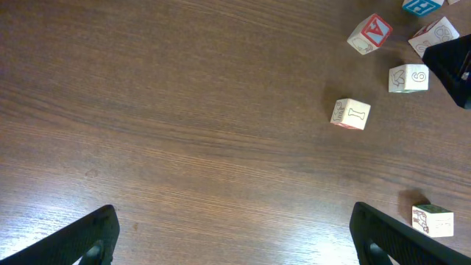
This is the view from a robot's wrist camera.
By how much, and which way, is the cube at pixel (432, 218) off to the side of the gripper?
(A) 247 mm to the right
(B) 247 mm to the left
(A) 247 mm to the right

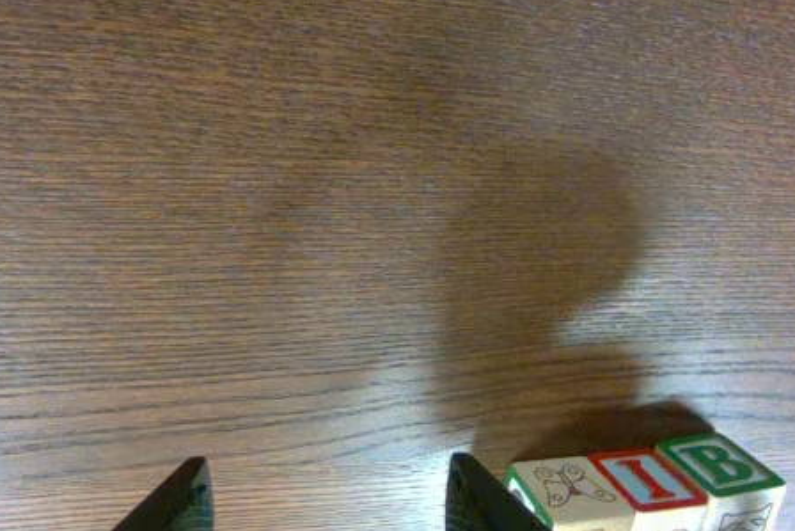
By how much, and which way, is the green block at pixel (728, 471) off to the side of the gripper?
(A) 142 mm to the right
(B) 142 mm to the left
(A) 142 mm to the right

